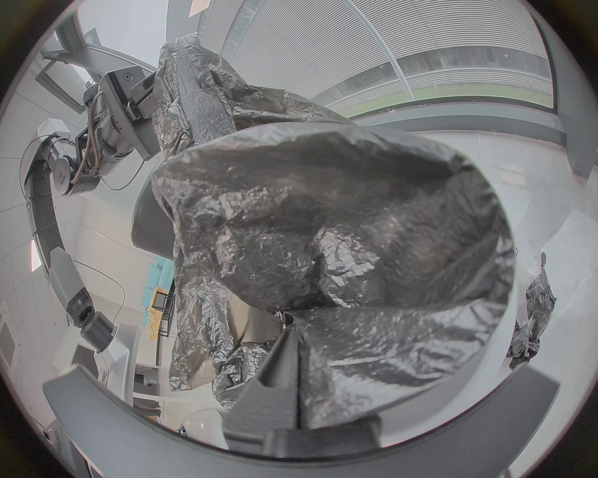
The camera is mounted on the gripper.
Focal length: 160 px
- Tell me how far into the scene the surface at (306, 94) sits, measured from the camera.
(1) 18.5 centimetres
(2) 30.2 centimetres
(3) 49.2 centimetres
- 3
